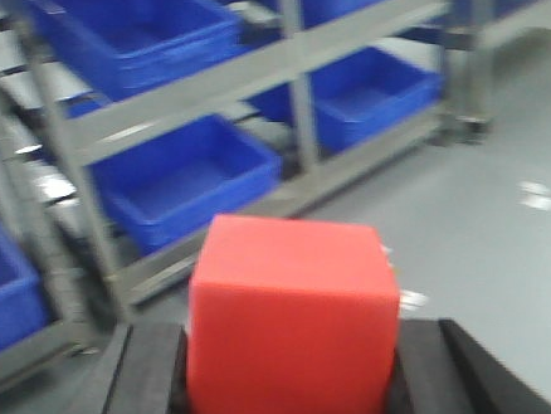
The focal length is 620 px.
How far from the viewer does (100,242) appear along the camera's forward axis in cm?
143.1

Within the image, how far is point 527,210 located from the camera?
1775 mm

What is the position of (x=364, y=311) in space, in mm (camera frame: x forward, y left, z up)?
(100, -14, -17)

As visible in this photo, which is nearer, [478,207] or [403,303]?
[403,303]

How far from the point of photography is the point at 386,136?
2074 millimetres

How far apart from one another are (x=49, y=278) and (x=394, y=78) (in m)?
1.385

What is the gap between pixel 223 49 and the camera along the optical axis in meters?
1.465

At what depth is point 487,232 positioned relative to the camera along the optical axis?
172.2cm

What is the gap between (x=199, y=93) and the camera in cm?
147.5

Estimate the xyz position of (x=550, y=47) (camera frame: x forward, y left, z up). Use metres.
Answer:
(2.719, -1.203, 0.702)

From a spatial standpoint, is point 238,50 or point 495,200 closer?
point 238,50

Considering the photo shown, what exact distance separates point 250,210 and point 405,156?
0.682 meters

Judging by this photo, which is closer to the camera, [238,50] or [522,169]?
[238,50]

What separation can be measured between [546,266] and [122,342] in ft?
5.340

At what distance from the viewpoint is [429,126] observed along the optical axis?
2152 mm

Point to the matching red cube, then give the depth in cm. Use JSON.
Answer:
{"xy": [293, 329], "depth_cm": 10.1}

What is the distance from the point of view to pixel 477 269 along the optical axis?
5.239 feet

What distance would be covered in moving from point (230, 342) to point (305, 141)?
1669mm
